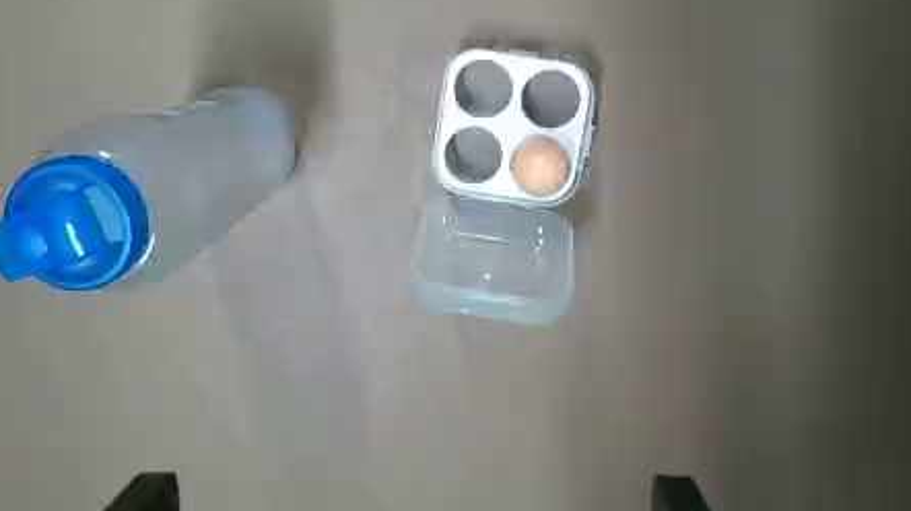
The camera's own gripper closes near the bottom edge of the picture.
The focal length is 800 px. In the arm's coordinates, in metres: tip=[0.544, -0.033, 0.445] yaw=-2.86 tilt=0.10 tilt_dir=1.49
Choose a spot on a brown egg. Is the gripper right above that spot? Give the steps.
Brown egg: pixel (538, 165)
Going straight down, the gripper lands at: (482, 167)
Error right in the image ≈ 0.039 m
Error up in the image ≈ 0.005 m
Image right, in the arm's axes = (cos(yaw), sin(yaw)) = (cos(-2.86), sin(-2.86)) = (-0.961, -0.278)
Image up, in the arm's axes = (-sin(yaw), cos(yaw)) = (0.278, -0.961)
Move = error right * image right + error up * image up = 0.039 * (-0.961, -0.278) + 0.005 * (0.278, -0.961) = (-0.036, -0.016) m
Target = tip + move = (0.544, -0.033) + (-0.036, -0.016) = (0.508, -0.049) m
Distance to move = sqrt((-0.036)^2 + (-0.016)^2) = 0.039 m
Lined up (within 0.02 m)? 0.039 >= 0.02, so no
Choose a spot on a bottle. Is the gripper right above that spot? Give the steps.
Bottle: pixel (132, 194)
Going straight down, the gripper lands at: (482, 167)
Error right in the image ≈ -0.157 m
Error up in the image ≈ 0.018 m, ignoring height (the point only appears below the landing spot because of the viewpoint)
Image right, in the arm's axes = (cos(yaw), sin(yaw)) = (cos(-2.86), sin(-2.86)) = (-0.961, -0.278)
Image up, in the arm's axes = (-sin(yaw), cos(yaw)) = (0.278, -0.961)
Move = error right * image right + error up * image up = -0.157 * (-0.961, -0.278) + 0.018 * (0.278, -0.961) = (0.156, 0.026) m
Target = tip + move = (0.544, -0.033) + (0.156, 0.026) = (0.700, -0.007) m
Distance to move = sqrt(0.156^2 + 0.026^2) = 0.158 m
Lined up (within 0.02 m)? 0.158 >= 0.02, so no
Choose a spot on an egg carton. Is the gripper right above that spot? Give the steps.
Egg carton: pixel (503, 97)
Going straight down, the gripper lands at: (482, 167)
Error right in the image ≈ 0.014 m
Error up in the image ≈ 0.050 m
Image right, in the arm's axes = (cos(yaw), sin(yaw)) = (cos(-2.86), sin(-2.86)) = (-0.961, -0.278)
Image up, in the arm's axes = (-sin(yaw), cos(yaw)) = (0.278, -0.961)
Move = error right * image right + error up * image up = 0.014 * (-0.961, -0.278) + 0.050 * (0.278, -0.961) = (0.000, -0.052) m
Target = tip + move = (0.544, -0.033) + (0.000, -0.052) = (0.544, -0.085) m
Distance to move = sqrt(0.000^2 + (-0.052)^2) = 0.052 m
Lined up (within 0.02 m)? 0.052 >= 0.02, so no
